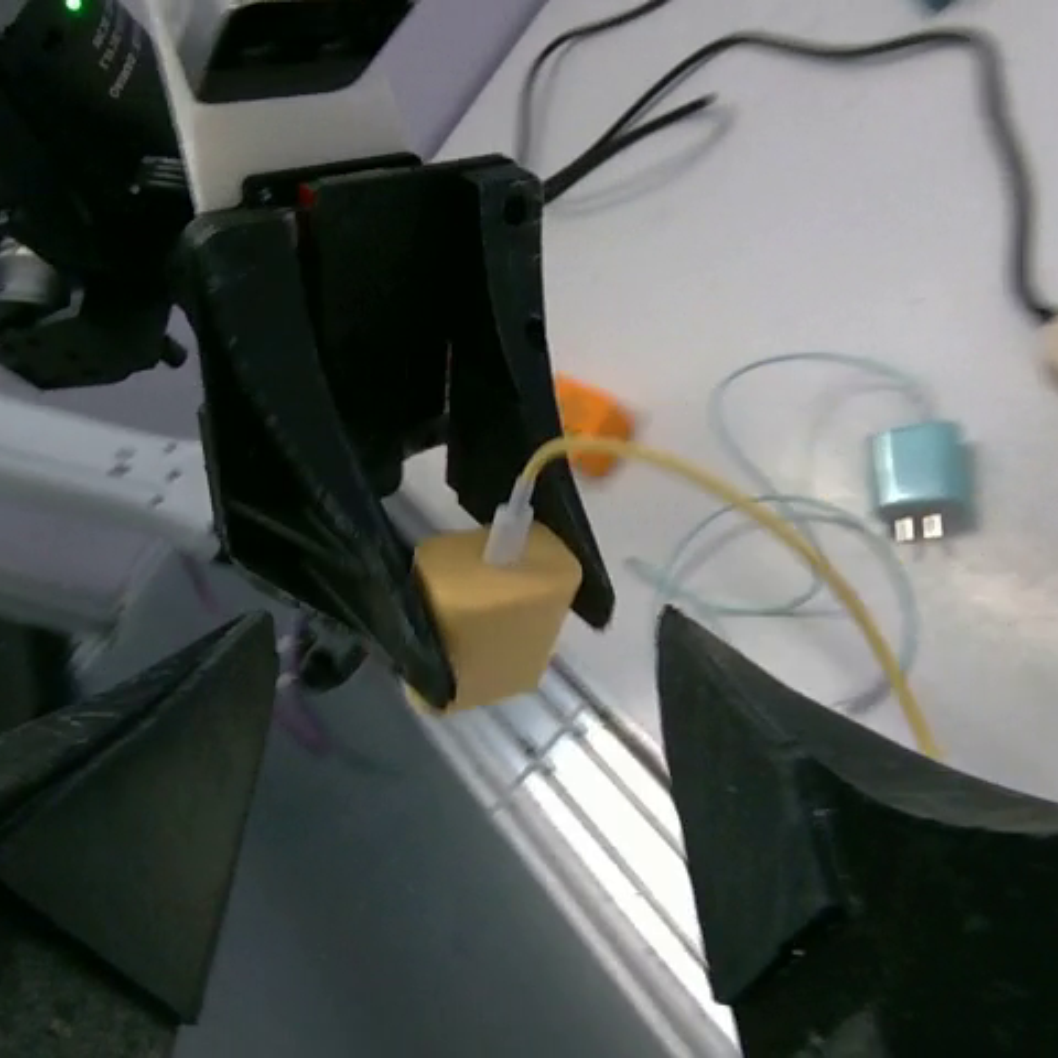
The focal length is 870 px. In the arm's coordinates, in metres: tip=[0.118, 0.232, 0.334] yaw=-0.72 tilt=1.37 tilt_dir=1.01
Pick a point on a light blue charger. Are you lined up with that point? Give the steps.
Light blue charger: at (922, 477)
Where the gripper would land if it went straight down: (930, 814)
Offset right in the image ≈ 0.032 m
Offset up in the image ≈ 0.150 m
Image right, in the arm's axes = (cos(yaw), sin(yaw)) = (cos(-0.72), sin(-0.72)) = (0.752, -0.659)
Image up, in the arm's axes = (-sin(yaw), cos(yaw)) = (0.659, 0.752)
Move = offset right × image right + offset up × image up = 0.032 × (0.752, -0.659) + 0.150 × (0.659, 0.752) = (0.123, 0.092) m
Goal = tip + move = (0.118, 0.232) + (0.123, 0.092) = (0.241, 0.324) m
Distance to move = √(0.123² + 0.092²) = 0.154 m
Lined up (within 0.02 m)? 0.154 ≥ 0.02, so no
